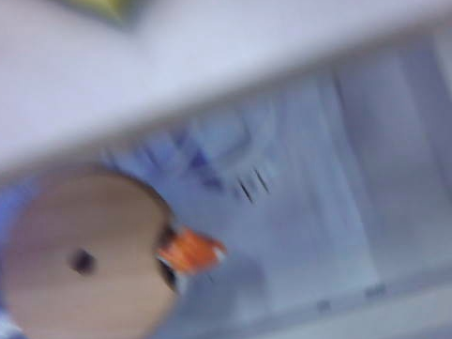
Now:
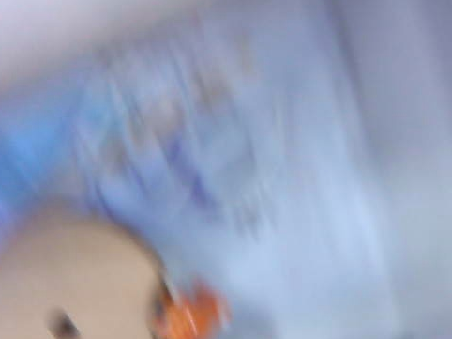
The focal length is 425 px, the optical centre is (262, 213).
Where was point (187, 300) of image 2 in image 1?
moved
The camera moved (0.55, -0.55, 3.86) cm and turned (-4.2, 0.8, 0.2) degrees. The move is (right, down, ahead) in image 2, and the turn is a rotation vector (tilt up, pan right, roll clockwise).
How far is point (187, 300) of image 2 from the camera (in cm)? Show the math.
Same point in image 1: it moved, so can't triangulate
Depth: about 19.5 cm
